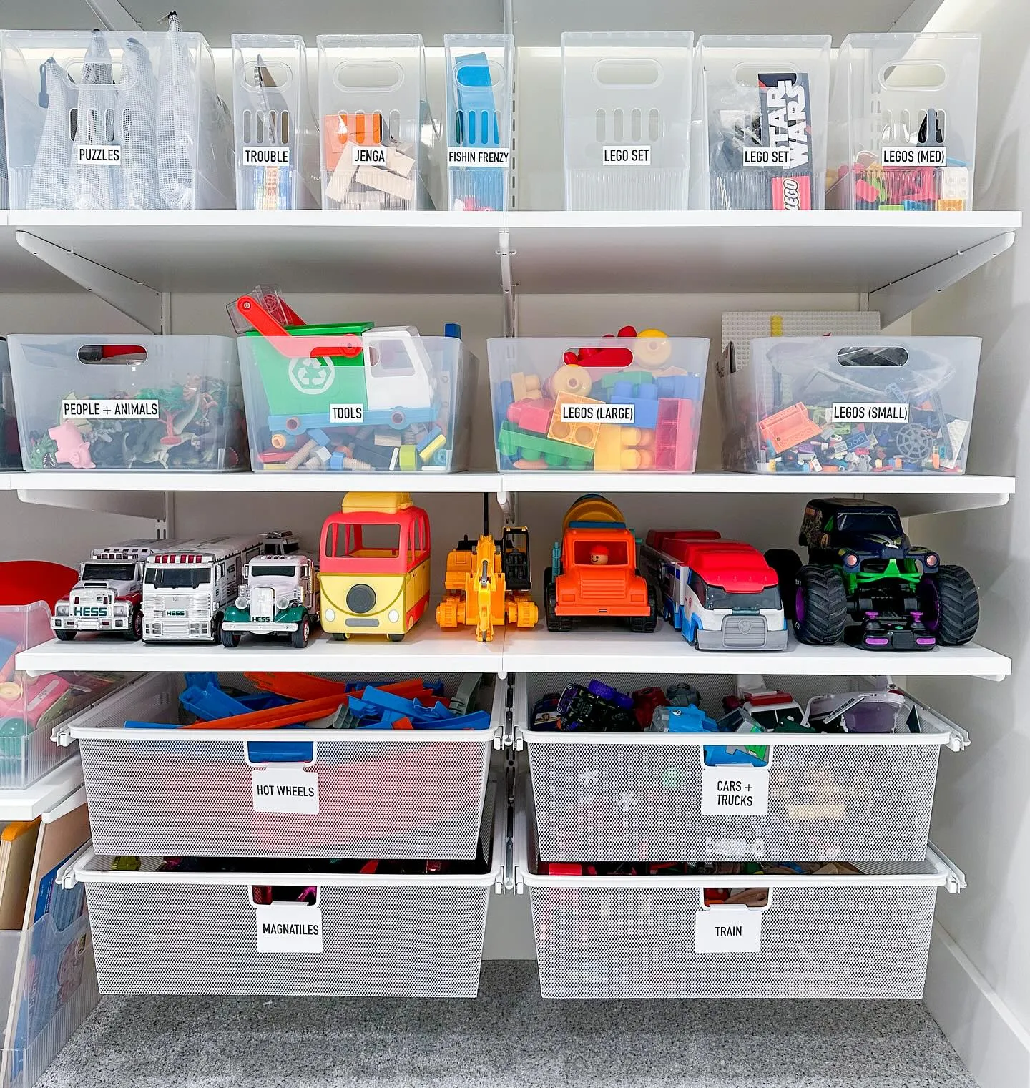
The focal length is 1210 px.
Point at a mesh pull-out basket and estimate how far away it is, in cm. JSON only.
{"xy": [272, 960], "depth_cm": 166.0}
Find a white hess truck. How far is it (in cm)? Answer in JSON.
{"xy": [108, 592], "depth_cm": 166.6}
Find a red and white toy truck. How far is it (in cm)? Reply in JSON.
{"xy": [716, 590], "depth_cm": 163.2}
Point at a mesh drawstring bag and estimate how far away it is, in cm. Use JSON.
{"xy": [177, 119], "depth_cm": 159.9}
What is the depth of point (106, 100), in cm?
159.9
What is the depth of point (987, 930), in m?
1.754
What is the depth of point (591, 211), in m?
1.591
